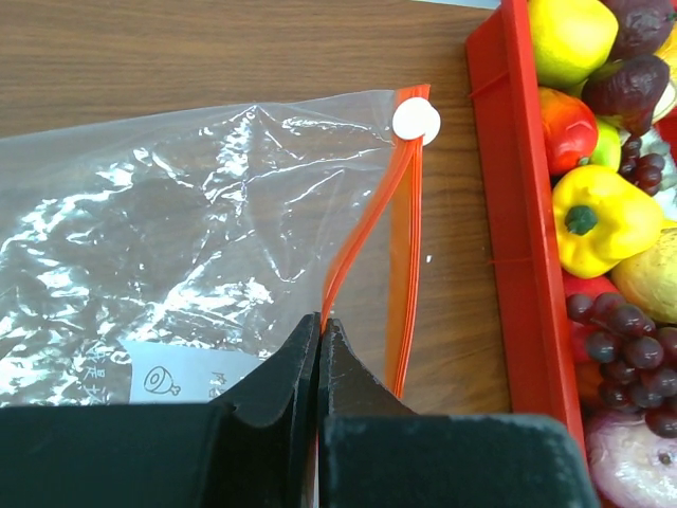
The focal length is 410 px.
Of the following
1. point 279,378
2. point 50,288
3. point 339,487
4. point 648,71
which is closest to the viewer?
point 339,487

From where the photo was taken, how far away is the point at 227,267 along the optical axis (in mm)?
283

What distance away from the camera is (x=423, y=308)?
338 millimetres

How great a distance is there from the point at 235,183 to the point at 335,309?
117mm

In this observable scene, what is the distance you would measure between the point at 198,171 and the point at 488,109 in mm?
239

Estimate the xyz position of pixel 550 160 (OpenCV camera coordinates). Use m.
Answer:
(0.149, -0.070, 0.297)

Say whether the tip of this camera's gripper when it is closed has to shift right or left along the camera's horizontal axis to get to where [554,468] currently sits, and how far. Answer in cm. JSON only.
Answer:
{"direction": "right", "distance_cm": 2.4}

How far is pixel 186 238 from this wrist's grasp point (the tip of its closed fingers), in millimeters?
164

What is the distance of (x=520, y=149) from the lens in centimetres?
30.1

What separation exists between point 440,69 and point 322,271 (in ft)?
0.682

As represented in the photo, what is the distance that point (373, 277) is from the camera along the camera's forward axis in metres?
0.323

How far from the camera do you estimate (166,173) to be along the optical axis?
27.2cm

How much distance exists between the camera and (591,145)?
0.959 ft

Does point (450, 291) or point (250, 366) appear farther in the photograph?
point (450, 291)

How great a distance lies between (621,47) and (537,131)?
10.8 centimetres

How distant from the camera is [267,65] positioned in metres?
0.302

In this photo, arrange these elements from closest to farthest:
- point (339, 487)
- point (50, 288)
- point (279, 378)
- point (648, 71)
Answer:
point (339, 487) < point (279, 378) < point (50, 288) < point (648, 71)

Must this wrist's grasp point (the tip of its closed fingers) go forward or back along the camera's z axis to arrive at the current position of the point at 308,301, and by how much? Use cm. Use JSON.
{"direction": "forward", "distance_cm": 15.5}

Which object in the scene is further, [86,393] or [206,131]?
[206,131]

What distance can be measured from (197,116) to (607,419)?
36.7cm

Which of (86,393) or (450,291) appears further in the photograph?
(450,291)

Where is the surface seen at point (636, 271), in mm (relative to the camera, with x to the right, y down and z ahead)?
(216, 10, 302)

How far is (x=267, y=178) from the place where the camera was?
29.7 cm

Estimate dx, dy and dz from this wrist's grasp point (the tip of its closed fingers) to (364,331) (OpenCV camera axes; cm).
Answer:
(2.3, 3.3, 17.0)

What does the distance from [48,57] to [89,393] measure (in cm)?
20.7

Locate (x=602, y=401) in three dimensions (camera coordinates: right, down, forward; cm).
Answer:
(19.0, 10.6, 30.1)

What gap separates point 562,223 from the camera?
0.957ft
